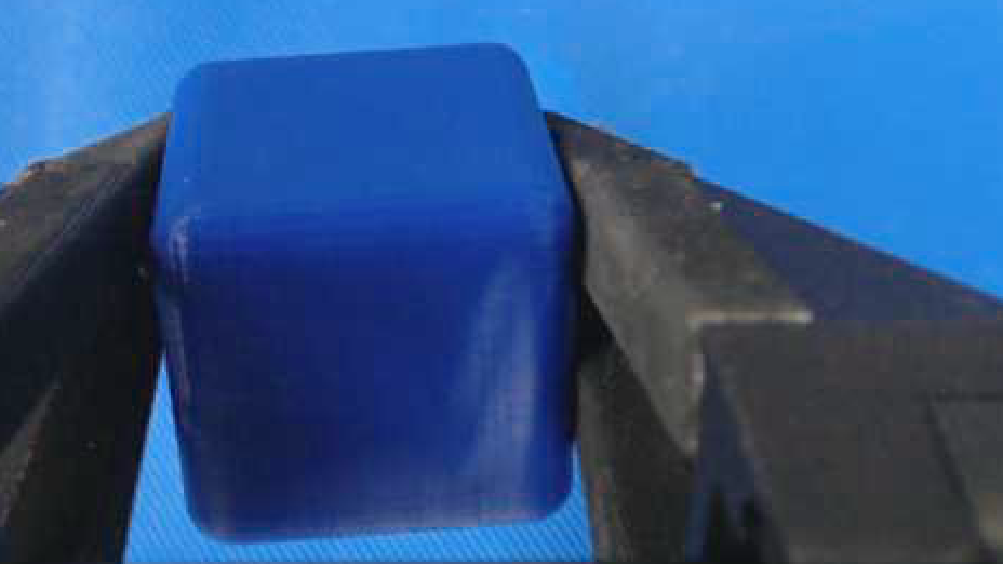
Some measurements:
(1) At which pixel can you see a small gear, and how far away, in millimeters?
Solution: not in this picture
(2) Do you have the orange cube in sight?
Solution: no
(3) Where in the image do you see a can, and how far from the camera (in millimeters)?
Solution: not found
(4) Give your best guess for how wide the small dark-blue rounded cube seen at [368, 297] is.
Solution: about 35mm
